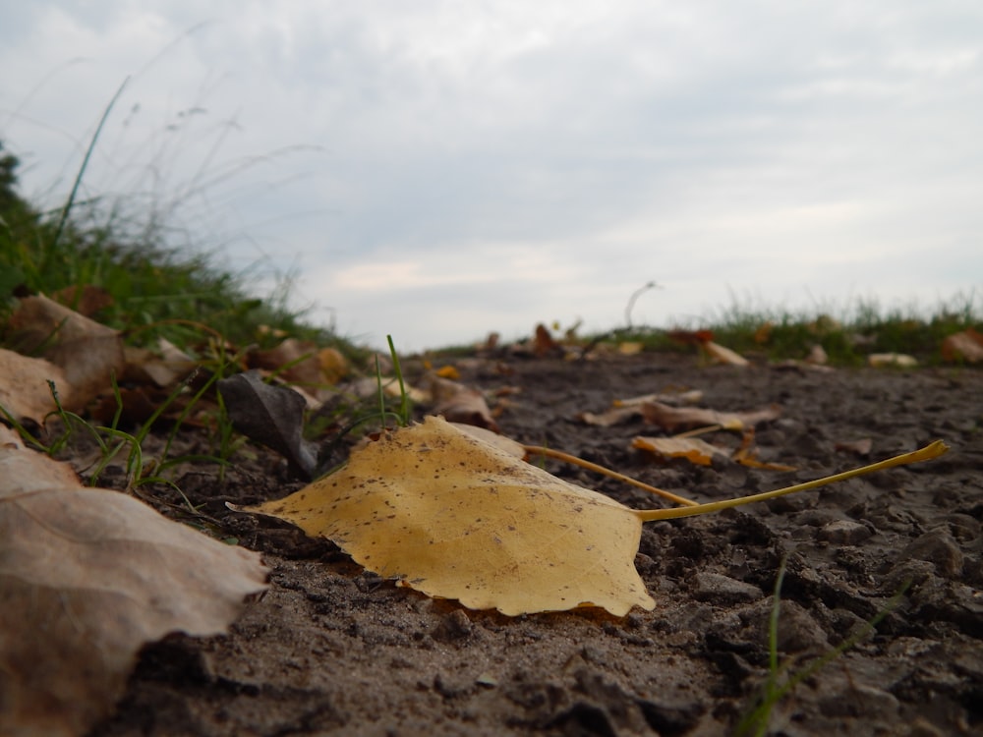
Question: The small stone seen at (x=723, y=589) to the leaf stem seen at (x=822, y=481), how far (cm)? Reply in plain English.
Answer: Between the small stone seen at (x=723, y=589) and the leaf stem seen at (x=822, y=481), the distance is 2.5 centimetres.

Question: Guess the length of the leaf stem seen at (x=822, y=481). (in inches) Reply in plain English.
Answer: The maximum extent of the leaf stem seen at (x=822, y=481) is roughly 1.9 inches.

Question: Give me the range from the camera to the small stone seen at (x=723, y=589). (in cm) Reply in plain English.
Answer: Measured from the camera, the small stone seen at (x=723, y=589) is 16.5 centimetres away.

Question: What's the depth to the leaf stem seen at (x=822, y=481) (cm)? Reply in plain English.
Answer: The depth of the leaf stem seen at (x=822, y=481) is 17.6 centimetres.

